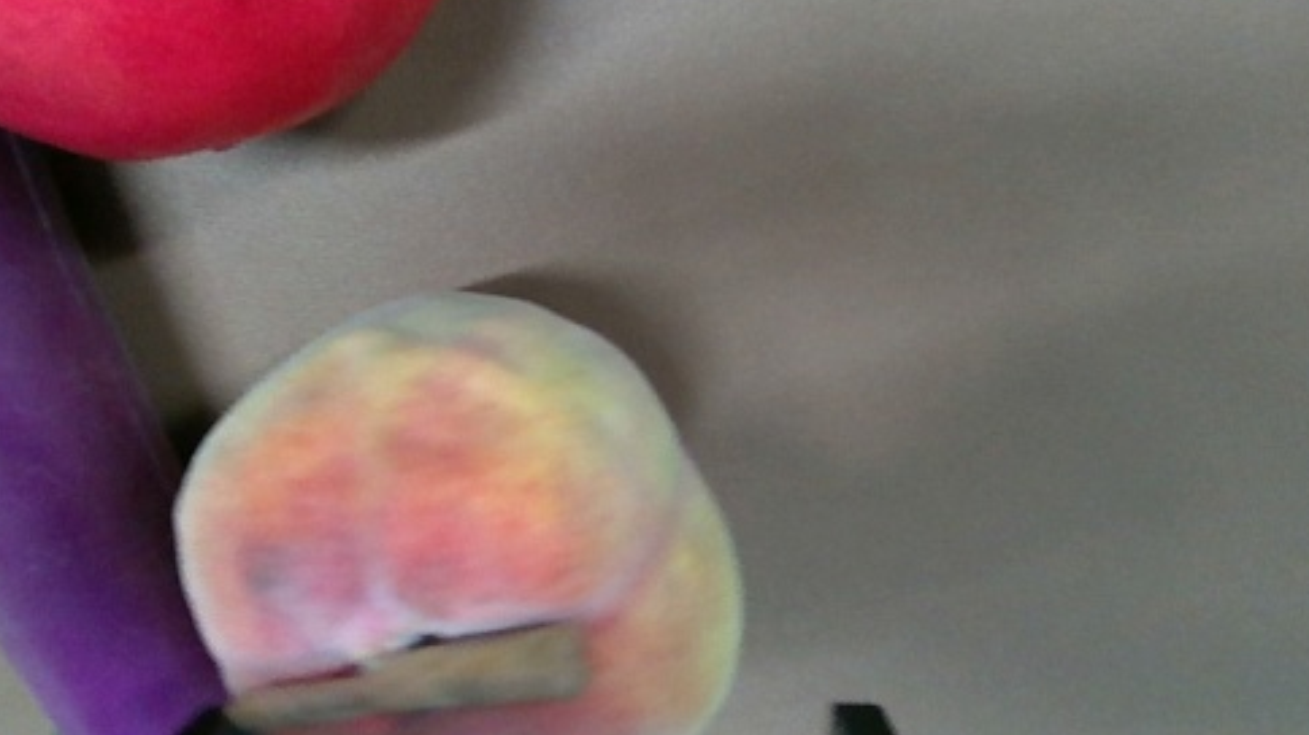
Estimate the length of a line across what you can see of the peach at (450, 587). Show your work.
Physical size ≈ 5.4 cm
Endpoints: (320, 674), (678, 436)
Apparent size = √((678 - 320)² + (674 - 436)²) = 430 px
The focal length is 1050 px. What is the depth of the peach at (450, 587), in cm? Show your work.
Depth = focal length × physical size / apparent size = 1050 × 5.4 / 430 = 13.2 cm
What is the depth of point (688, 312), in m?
0.176
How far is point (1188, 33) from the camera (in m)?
0.160
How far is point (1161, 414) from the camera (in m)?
0.179
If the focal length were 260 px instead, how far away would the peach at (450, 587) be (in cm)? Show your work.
Depth = focal length × physical size / apparent size = 260 × 5.4 / 430 = 3.3 cm
